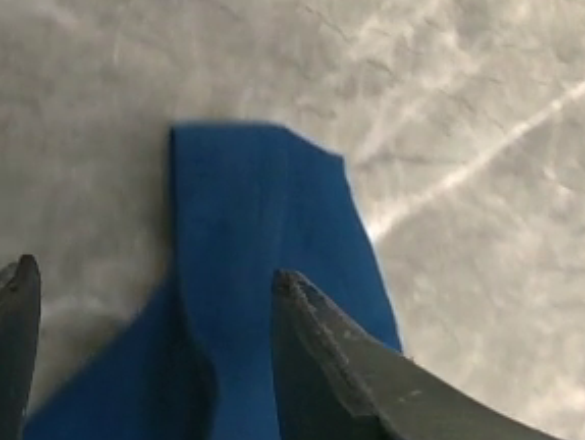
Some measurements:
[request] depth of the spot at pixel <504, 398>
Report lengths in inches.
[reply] The camera is separated from the spot at pixel <504, 398> by 9.9 in.
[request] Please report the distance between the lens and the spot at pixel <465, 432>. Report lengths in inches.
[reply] Along the camera's viewing axis, the spot at pixel <465, 432> is 3.1 in out.
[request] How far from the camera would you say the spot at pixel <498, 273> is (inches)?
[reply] Relative to the camera, the spot at pixel <498, 273> sits at a depth of 9.4 in.
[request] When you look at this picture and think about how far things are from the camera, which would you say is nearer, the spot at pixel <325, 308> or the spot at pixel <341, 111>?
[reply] Of the two, the spot at pixel <325, 308> and the spot at pixel <341, 111>, the one nearest the camera is the spot at pixel <325, 308>.
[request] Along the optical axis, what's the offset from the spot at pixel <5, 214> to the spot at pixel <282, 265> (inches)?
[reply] Compared with the spot at pixel <5, 214>, the spot at pixel <282, 265> is farther from the lens by 1.4 in.
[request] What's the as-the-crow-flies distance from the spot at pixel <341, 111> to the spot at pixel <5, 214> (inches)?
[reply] Between the spot at pixel <341, 111> and the spot at pixel <5, 214>, the distance is 3.4 in.
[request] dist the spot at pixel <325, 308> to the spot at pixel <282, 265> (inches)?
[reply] The vector from the spot at pixel <325, 308> to the spot at pixel <282, 265> has a length of 3.0 in.
